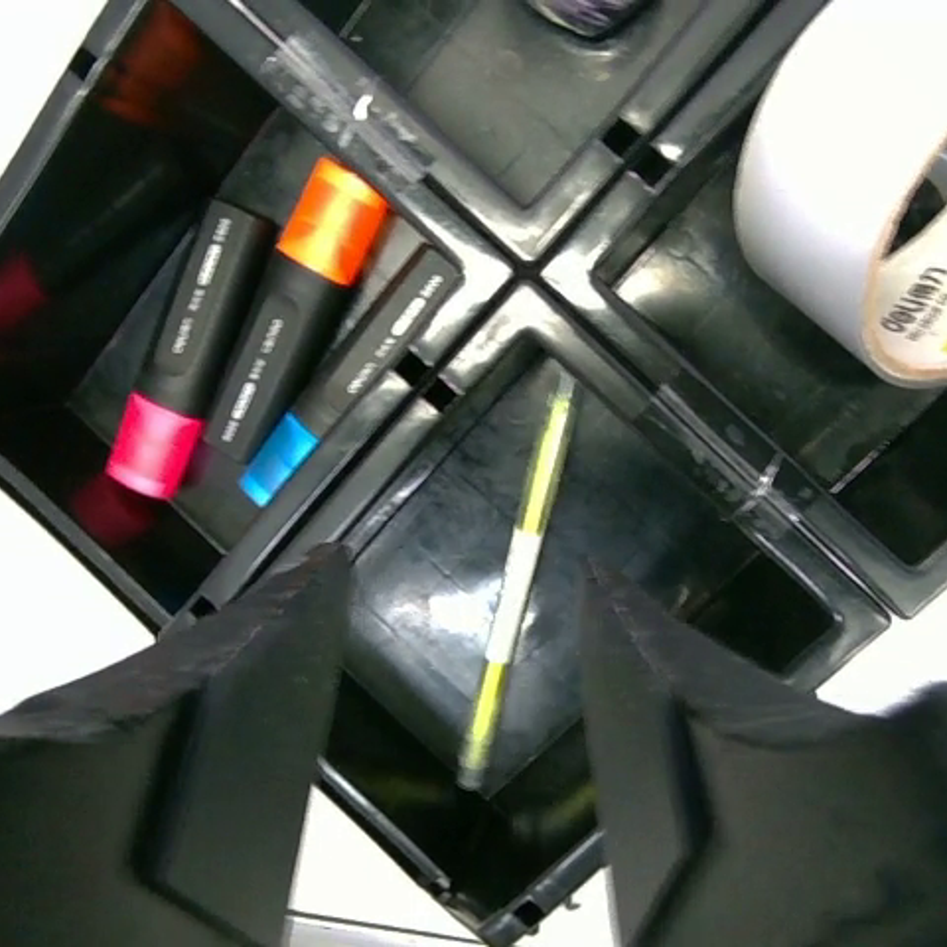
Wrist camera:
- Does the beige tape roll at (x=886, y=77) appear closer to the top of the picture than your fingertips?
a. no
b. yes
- b. yes
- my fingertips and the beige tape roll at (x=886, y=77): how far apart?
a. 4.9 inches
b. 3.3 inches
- a. 4.9 inches
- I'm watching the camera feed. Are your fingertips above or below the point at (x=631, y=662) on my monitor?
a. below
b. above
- b. above
